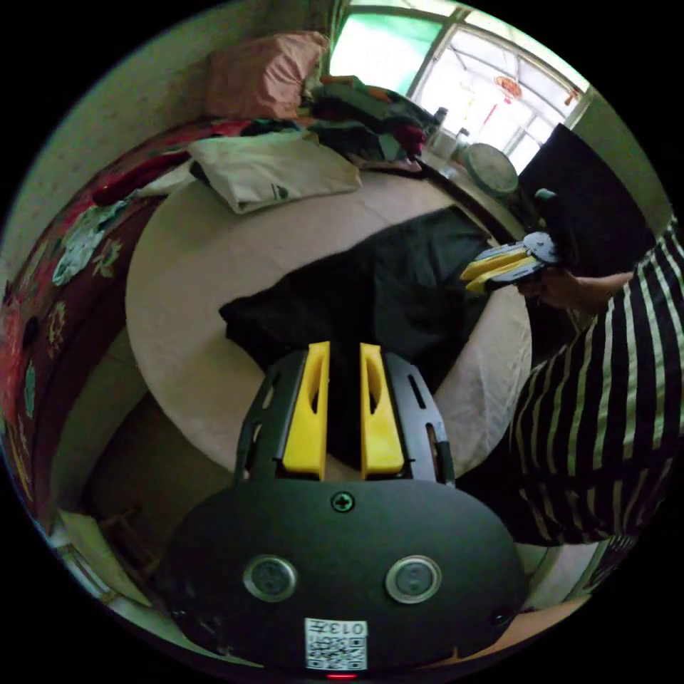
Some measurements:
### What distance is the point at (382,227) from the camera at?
406 mm

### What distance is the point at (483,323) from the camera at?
389 mm

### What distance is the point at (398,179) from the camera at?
545 mm

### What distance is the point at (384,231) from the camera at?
397 mm

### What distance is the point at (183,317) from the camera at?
237 mm

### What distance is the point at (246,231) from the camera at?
315 mm

